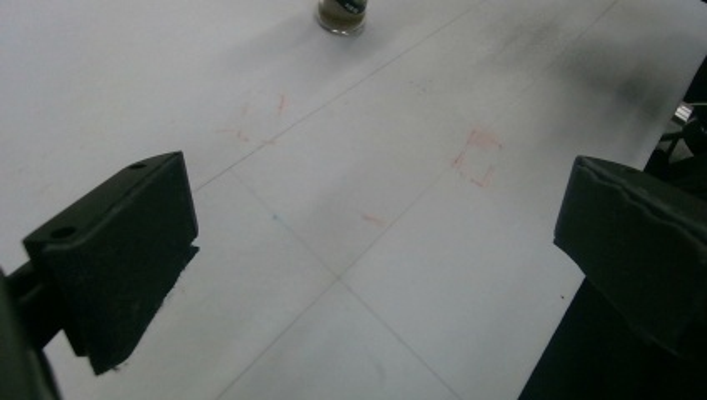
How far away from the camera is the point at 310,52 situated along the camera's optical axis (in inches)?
10.77

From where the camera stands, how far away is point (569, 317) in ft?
0.683

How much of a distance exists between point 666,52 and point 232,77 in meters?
0.430

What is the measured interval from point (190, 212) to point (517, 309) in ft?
0.616

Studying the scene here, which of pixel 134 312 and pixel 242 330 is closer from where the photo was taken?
pixel 134 312

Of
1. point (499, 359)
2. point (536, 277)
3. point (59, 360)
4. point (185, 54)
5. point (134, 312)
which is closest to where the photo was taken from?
point (134, 312)

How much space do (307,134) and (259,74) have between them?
0.200 ft

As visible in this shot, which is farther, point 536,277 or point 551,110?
point 551,110

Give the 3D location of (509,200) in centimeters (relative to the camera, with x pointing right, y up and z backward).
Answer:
(10.5, -0.1, -24.1)

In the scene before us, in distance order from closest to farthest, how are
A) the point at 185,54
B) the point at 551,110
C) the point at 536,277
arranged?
the point at 536,277 → the point at 185,54 → the point at 551,110

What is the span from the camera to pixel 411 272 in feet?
0.667

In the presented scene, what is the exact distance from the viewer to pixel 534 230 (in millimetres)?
233

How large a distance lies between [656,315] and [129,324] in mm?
95

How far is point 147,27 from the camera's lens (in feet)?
0.845

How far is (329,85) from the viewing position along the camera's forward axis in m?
0.261

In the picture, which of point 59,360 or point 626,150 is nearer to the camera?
point 59,360

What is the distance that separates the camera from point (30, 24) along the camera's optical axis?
0.240m

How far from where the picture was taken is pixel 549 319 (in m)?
0.205

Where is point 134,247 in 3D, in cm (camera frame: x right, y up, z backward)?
(-4.1, -0.9, -6.7)

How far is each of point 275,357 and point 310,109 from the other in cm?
15.7

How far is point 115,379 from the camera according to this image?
15.4 centimetres

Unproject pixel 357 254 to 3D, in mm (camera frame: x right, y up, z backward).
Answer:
(3, -31, -202)

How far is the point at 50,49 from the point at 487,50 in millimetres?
327
